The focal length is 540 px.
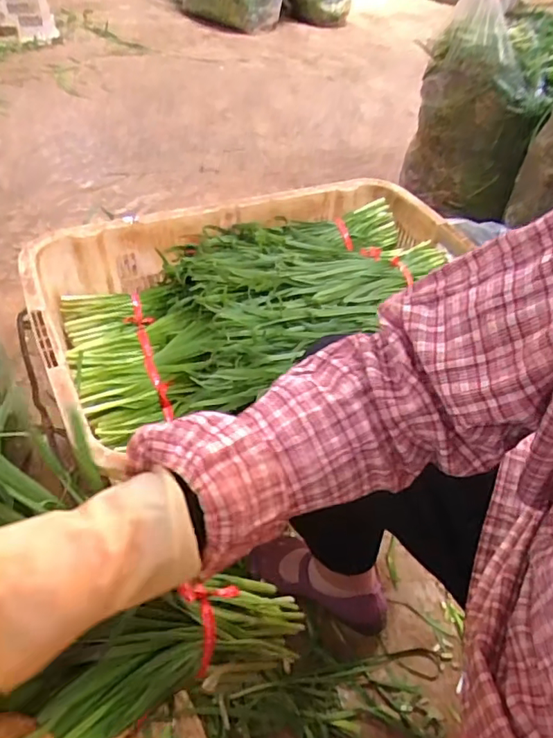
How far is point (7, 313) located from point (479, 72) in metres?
1.176

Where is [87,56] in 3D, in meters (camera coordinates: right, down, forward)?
(-0.745, -1.234, 2.223)

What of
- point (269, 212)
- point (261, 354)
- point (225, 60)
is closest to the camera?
point (261, 354)

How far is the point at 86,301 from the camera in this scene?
2.919 feet

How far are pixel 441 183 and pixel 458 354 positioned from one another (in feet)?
3.962

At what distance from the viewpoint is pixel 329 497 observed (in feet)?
1.140

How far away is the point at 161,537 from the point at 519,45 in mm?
1375

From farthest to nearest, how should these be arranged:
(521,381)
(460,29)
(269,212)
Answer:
(460,29) > (269,212) > (521,381)

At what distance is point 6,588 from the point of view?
0.250m

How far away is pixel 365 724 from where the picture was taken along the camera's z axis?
27.73 inches

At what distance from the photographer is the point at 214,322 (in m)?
0.728

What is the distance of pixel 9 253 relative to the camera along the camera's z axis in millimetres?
1319

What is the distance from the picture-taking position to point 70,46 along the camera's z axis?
2.295m

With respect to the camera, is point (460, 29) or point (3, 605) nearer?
point (3, 605)

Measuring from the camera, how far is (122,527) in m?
0.287

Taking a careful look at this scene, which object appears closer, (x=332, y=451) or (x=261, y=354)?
(x=332, y=451)

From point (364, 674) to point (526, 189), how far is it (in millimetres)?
1012

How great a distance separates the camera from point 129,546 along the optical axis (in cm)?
28.3

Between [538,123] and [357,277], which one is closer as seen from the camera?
[357,277]

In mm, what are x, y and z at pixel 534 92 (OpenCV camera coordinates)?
(581, -619, 1215)

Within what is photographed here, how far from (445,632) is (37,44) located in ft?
8.204

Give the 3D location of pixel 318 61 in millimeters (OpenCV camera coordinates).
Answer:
(185, -1335, 2399)

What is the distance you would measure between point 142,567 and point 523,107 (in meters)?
1.329
